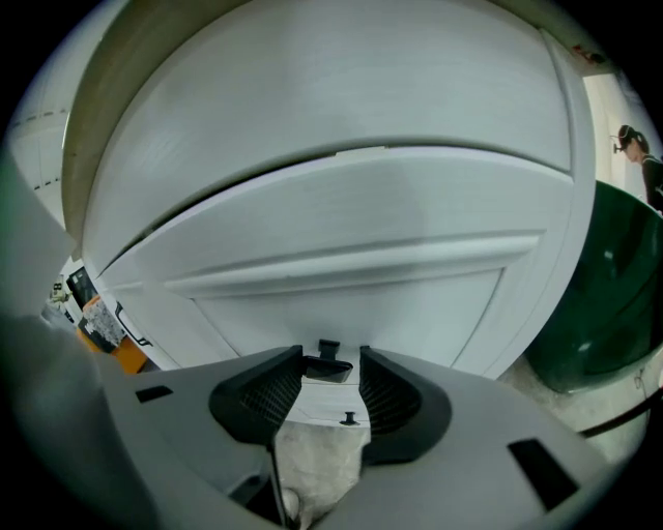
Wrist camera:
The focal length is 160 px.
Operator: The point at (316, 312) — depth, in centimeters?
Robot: 8.4 cm
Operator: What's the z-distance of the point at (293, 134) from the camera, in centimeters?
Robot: 4.0 cm
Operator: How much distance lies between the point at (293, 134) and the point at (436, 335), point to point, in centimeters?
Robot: 14.6 cm
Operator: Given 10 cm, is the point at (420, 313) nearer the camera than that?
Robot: Yep
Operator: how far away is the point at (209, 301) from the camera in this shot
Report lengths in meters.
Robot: 0.092 m
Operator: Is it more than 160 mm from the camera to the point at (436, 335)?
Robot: Nope
